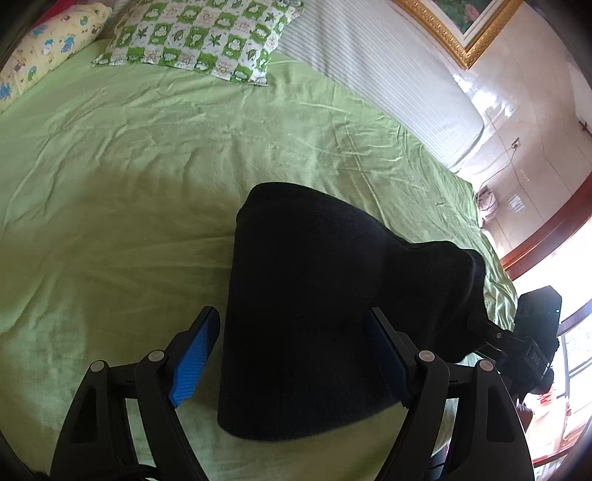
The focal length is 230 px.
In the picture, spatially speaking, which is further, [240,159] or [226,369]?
[240,159]

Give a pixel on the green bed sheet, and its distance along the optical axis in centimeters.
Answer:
(110,184), 14.5 centimeters

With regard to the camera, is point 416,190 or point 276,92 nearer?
point 276,92

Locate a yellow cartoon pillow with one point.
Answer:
(40, 51)

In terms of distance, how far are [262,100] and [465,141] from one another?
31.52 inches

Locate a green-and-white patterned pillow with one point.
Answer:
(207,33)

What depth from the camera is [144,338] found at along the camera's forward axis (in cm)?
11.3

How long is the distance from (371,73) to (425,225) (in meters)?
0.401

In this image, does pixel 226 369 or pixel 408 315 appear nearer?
pixel 226 369

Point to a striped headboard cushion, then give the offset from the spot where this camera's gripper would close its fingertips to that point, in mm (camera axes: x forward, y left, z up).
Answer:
(389, 81), offset (306, -256, 472)

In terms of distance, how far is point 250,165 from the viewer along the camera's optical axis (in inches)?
9.20

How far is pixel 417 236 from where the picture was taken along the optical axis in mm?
312

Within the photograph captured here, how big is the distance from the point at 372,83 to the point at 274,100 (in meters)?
0.297

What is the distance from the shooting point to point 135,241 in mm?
139

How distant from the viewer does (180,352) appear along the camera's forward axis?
0.074 m

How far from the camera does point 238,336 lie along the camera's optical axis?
0.111 meters

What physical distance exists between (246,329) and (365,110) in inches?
21.87

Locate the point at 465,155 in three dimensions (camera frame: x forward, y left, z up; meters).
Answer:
(0.665, -0.704, 0.376)

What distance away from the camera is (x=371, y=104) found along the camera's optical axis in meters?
0.488

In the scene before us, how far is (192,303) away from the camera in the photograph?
141 mm

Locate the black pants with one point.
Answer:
[318, 296]

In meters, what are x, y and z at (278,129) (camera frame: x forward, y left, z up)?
(0.307, 0.019, 0.178)
